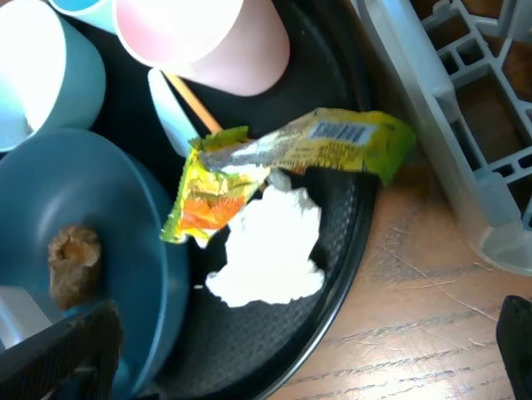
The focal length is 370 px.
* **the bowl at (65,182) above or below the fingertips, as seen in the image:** above
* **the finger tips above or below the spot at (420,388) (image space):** above
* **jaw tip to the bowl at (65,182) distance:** 27.3 cm
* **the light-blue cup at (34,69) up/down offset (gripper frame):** up: 3.7 cm
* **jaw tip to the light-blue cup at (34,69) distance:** 35.8 cm
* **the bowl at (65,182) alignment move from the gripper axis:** left: 19.1 cm / down: 4.0 cm
